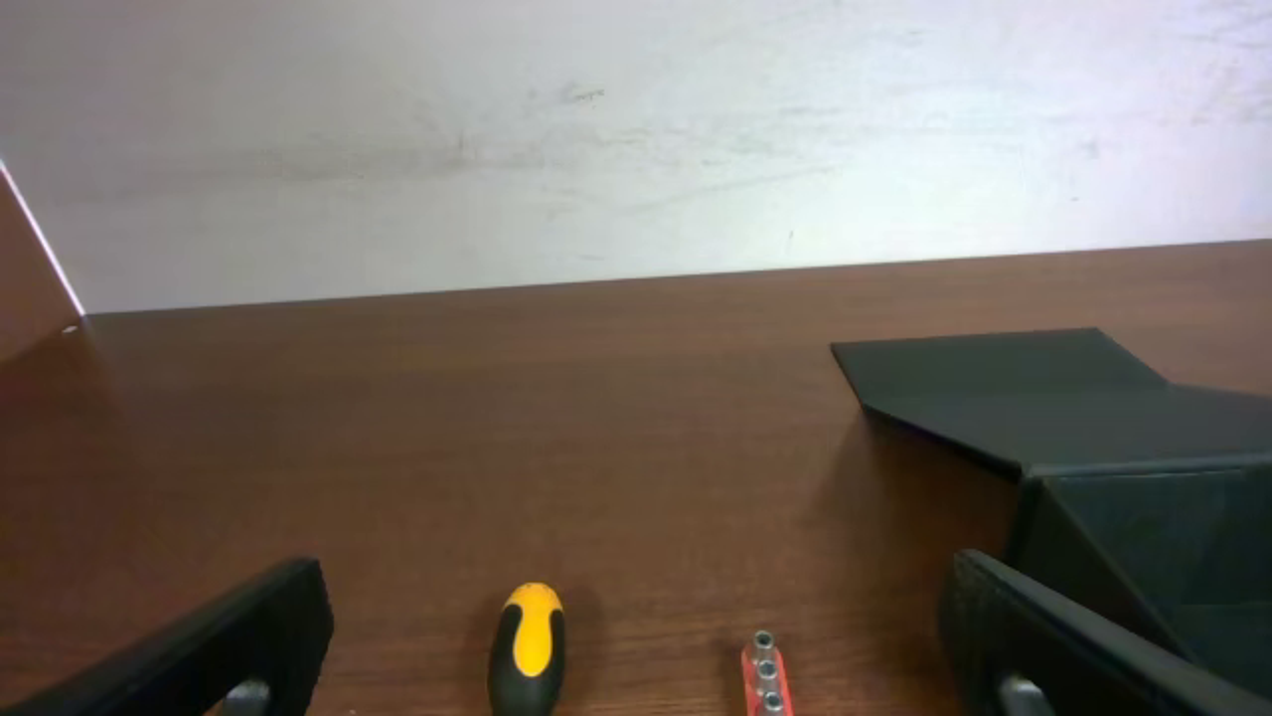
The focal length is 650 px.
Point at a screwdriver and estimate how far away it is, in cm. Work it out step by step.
Pixel: (527, 653)
Opposite edges: (491, 649), (563, 649)
Size in the image = 563 − 491 = 72 px
Real size ≈ 2.8 cm
Depth = focal length × real size / size in the image = 650 × 2.8 / 72 = 25.3 cm
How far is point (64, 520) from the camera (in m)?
0.364
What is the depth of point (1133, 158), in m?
0.583
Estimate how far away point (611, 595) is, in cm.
30.3
